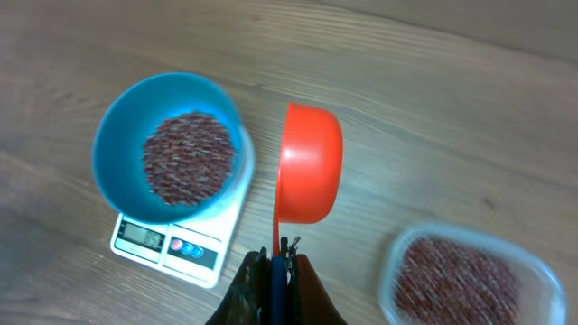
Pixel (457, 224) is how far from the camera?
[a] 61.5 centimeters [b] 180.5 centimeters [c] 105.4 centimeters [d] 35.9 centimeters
d
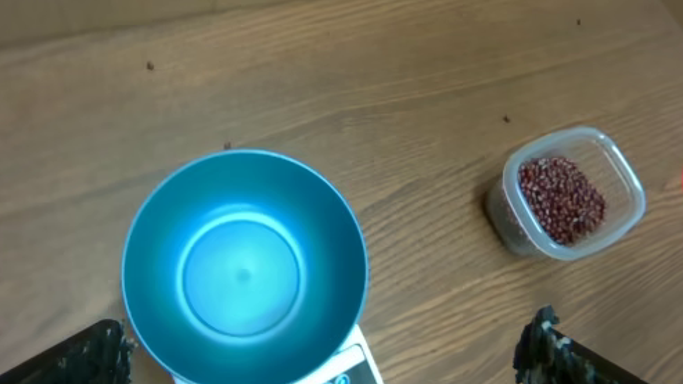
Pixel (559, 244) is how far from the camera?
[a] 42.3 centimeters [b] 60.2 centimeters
a
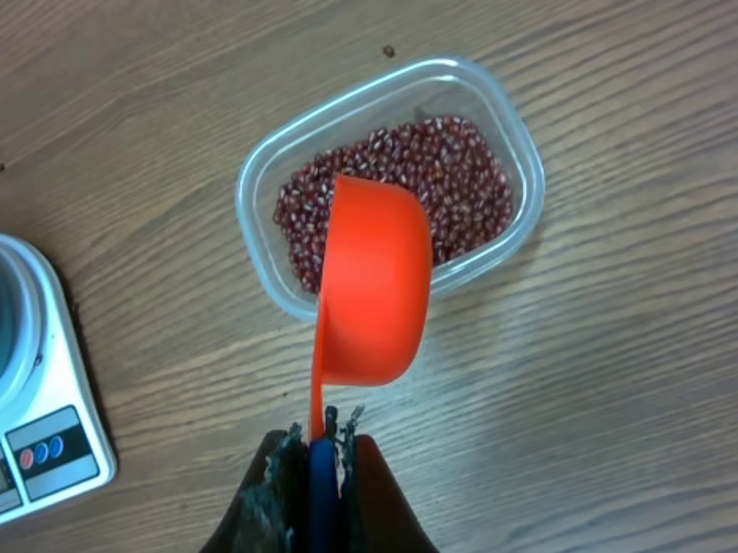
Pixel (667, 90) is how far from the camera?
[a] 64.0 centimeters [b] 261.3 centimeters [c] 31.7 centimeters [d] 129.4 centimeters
c
